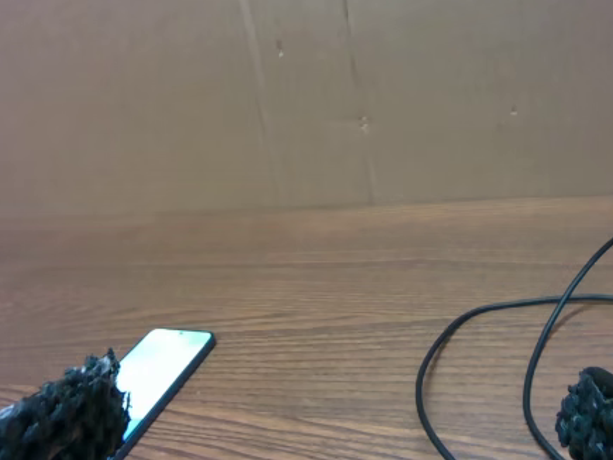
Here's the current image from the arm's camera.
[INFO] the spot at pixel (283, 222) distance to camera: 26.0 in
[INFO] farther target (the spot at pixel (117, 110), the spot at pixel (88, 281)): the spot at pixel (117, 110)
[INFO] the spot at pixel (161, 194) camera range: 30.6 in
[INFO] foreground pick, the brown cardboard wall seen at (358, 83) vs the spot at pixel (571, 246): the spot at pixel (571, 246)
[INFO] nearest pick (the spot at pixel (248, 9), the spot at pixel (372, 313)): the spot at pixel (372, 313)
